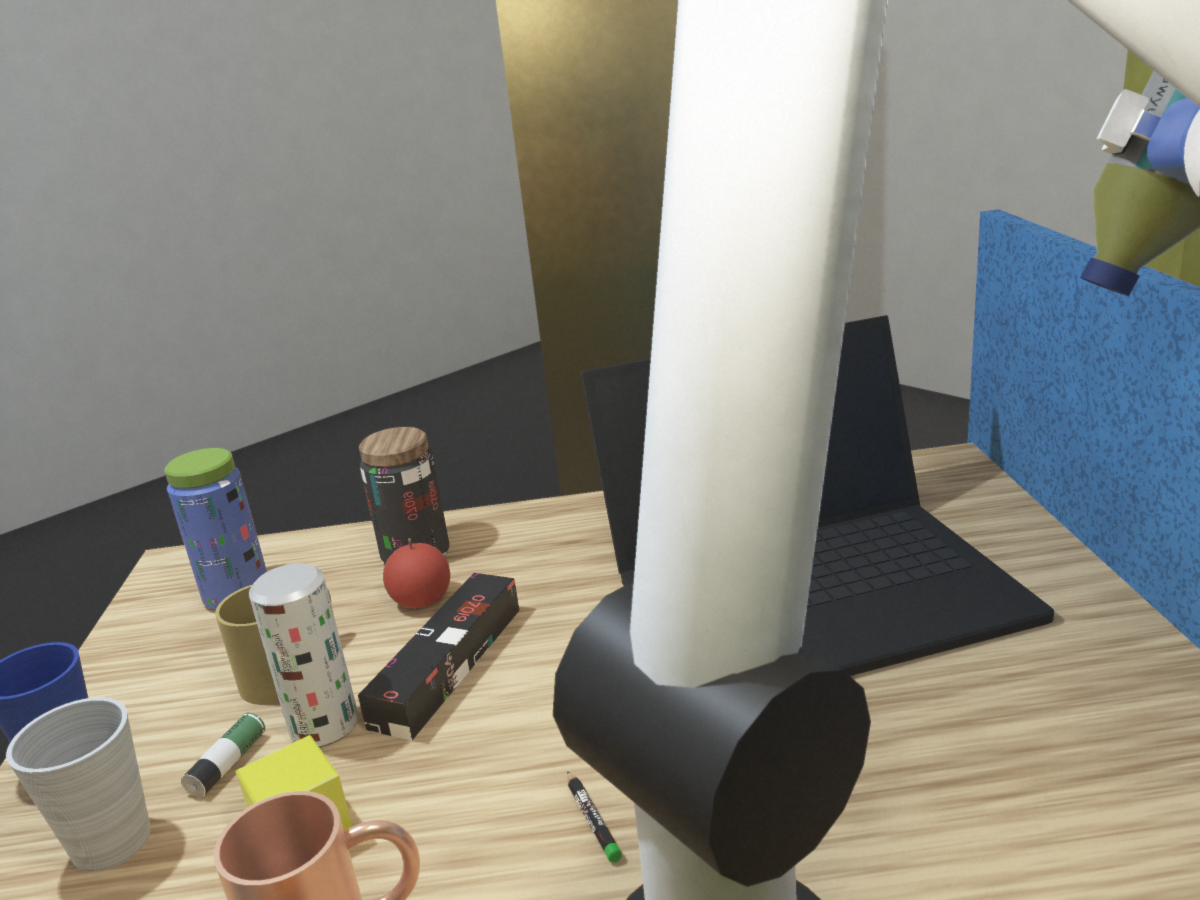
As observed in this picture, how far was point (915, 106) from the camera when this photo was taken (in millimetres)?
2756

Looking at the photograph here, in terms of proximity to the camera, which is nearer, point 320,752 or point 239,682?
point 320,752

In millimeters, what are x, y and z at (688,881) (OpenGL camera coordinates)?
(40, -195, -448)

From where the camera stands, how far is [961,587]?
2.738 feet

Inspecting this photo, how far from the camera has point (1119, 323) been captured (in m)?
0.799

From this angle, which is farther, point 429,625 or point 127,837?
point 429,625

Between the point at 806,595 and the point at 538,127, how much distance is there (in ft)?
4.980

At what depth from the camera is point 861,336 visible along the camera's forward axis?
955 millimetres

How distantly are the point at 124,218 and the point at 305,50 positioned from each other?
749 mm

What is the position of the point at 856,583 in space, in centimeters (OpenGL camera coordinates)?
(22.1, -11.5, -85.4)

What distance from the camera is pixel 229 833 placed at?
0.546 m

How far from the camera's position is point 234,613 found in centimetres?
82.1

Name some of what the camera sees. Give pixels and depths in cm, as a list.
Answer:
- cup [87,786]: 62.4 cm
- battery [222,755]: 72.4 cm

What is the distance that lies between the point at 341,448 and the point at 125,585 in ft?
6.928

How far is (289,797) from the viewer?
22.27 inches

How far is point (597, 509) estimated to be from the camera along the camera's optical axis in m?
1.057

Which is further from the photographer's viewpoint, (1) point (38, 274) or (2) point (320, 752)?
(1) point (38, 274)

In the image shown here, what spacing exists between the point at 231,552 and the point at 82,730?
0.854ft
